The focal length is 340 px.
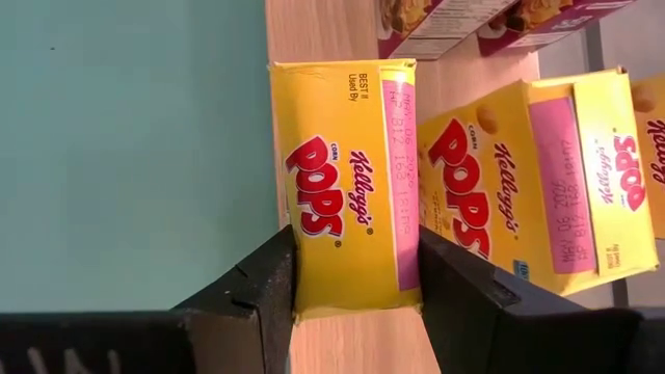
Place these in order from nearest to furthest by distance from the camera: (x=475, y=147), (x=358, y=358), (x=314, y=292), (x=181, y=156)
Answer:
(x=314, y=292), (x=475, y=147), (x=358, y=358), (x=181, y=156)

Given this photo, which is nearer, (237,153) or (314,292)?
(314,292)

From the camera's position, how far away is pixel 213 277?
241mm

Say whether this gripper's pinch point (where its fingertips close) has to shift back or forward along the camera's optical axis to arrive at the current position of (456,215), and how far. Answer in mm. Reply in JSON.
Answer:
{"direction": "forward", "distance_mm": 45}

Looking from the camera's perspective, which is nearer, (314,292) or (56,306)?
(314,292)

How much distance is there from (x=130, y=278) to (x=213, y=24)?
0.622ft

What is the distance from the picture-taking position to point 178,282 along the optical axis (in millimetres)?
236

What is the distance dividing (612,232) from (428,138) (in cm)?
8.5

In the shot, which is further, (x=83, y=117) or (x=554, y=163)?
(x=83, y=117)

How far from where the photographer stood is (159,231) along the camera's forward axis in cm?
23.5

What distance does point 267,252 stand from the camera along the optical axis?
0.272 ft

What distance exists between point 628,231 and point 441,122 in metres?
0.080

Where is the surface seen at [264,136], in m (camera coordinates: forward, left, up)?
(0.251, 0.050, 0.036)

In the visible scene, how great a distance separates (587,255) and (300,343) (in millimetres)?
163

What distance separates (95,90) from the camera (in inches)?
9.00

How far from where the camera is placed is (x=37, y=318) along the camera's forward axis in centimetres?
3.5

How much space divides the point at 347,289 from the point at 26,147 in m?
0.251

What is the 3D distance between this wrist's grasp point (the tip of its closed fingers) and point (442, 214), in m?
0.072

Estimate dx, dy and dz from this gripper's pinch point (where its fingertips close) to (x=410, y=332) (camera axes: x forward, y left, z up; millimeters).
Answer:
(113, -42, -79)

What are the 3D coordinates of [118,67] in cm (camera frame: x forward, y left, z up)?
(23.2, 14.8, 8.2)

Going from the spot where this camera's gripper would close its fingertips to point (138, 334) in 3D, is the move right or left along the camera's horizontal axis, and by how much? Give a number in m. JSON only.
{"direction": "left", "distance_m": 0.030}

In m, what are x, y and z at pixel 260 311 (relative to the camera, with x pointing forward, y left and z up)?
(0.061, 0.013, -0.023)

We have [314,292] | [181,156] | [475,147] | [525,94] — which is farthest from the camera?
[181,156]

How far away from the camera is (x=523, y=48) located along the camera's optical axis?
8.92 inches

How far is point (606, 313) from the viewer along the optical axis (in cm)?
4.0

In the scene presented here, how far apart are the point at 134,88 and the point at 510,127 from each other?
236 millimetres

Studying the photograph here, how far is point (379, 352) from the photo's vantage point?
0.714ft
